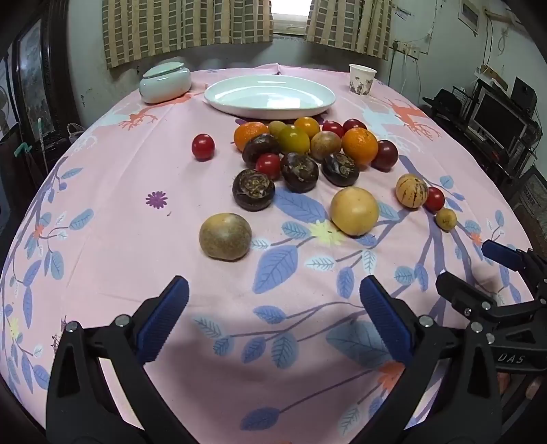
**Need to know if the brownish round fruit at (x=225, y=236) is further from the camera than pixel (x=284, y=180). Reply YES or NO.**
NO

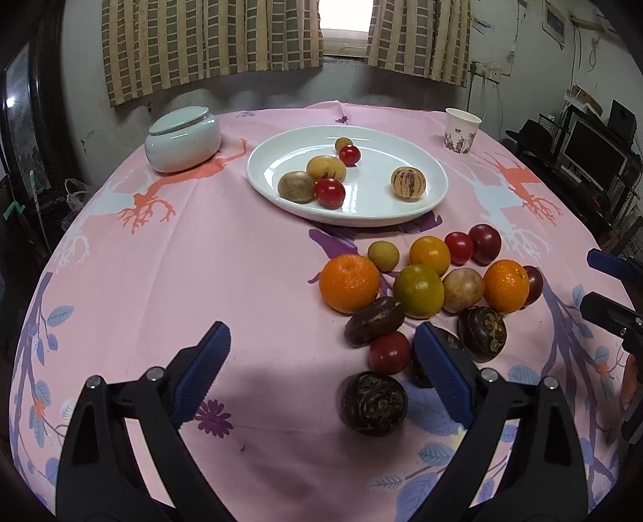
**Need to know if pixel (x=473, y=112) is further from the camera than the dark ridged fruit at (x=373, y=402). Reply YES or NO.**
YES

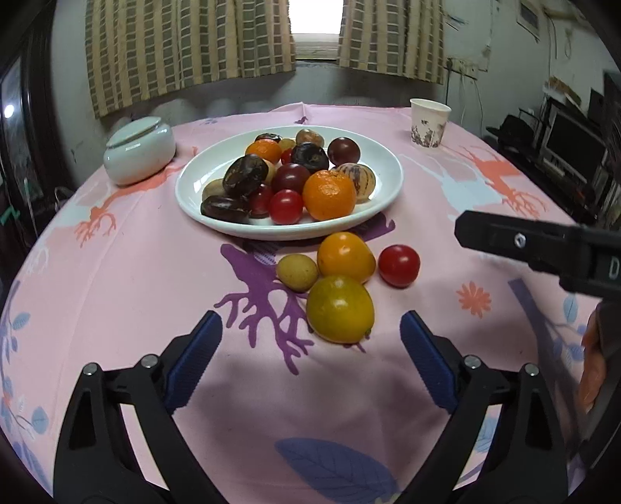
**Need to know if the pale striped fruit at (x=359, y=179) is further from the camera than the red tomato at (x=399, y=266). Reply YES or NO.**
YES

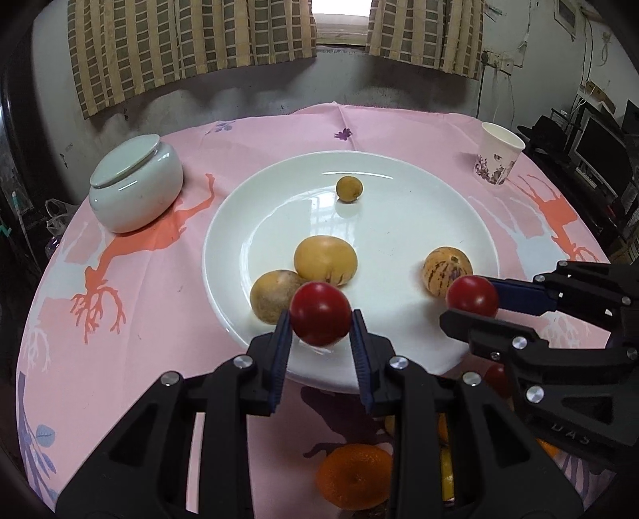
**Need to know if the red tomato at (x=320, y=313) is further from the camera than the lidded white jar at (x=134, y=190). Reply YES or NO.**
NO

